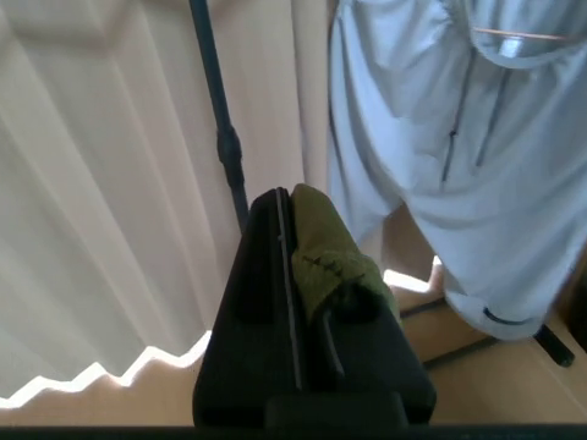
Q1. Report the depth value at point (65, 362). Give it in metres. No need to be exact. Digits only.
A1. 1.06

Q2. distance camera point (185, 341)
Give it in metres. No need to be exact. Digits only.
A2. 1.17

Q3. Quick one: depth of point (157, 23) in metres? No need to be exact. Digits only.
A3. 0.57

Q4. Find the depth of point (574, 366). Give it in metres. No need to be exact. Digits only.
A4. 1.12

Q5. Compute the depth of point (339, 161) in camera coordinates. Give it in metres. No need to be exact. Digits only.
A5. 0.86

